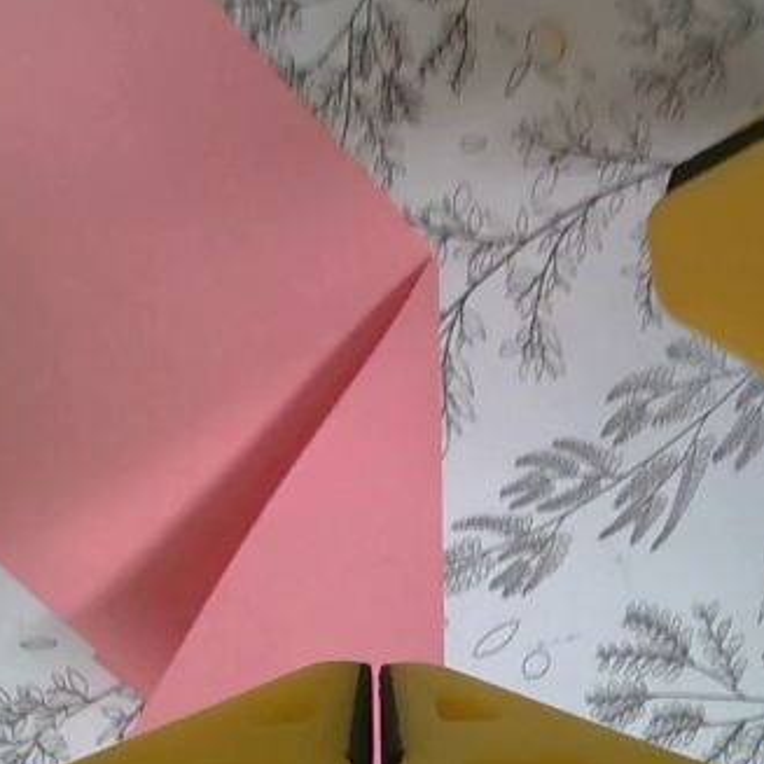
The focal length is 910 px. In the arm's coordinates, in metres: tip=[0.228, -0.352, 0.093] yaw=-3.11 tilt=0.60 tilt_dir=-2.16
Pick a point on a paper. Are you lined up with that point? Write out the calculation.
Paper: at (50, 248)
Where the gripper would land if lowered straight down: (219, 570)
Gap right in the picture ≈ -0.029 m
Gap up in the picture ≈ 0.057 m
Picture right, in the arm's axes = (cos(yaw), sin(yaw)) = (cos(-3.11), sin(-3.11)) = (-1.000, -0.032)
Picture up, in the arm's axes = (-sin(yaw), cos(yaw)) = (0.032, -1.000)
Move = gap right * picture right + gap up * picture up = -0.029 * (-1.000, -0.032) + 0.057 * (0.032, -1.000) = (0.031, -0.056) m
New position = tip + move = (0.228, -0.352) + (0.031, -0.056) = (0.259, -0.408) m
Length of the move = sqrt(0.031^2 + (-0.056)^2) = 0.064 m
Lined up (within 0.02 m)? 0.064 >= 0.02, so no
